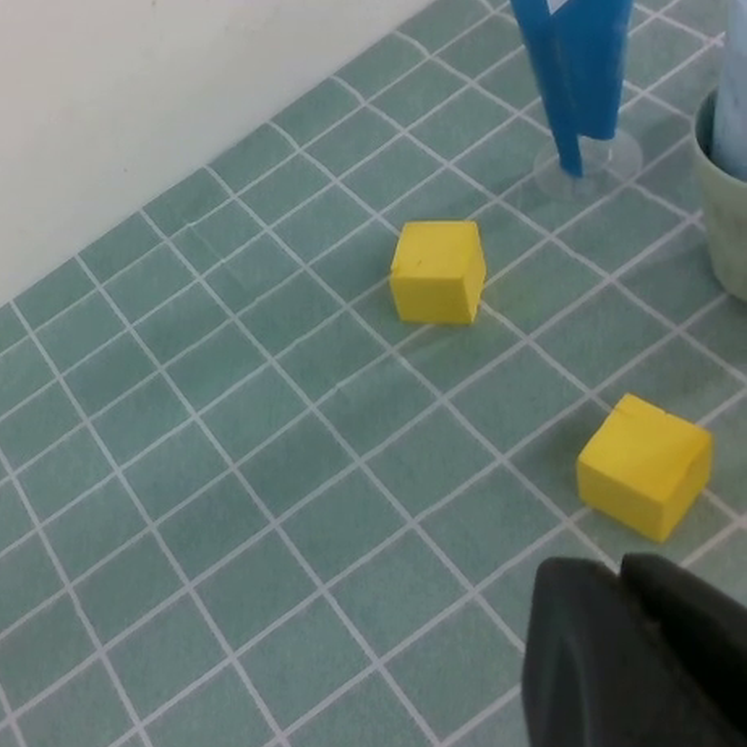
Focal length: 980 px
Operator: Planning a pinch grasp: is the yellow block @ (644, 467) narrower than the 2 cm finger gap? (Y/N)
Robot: N
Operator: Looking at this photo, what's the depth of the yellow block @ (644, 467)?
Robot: approximately 37.5 cm
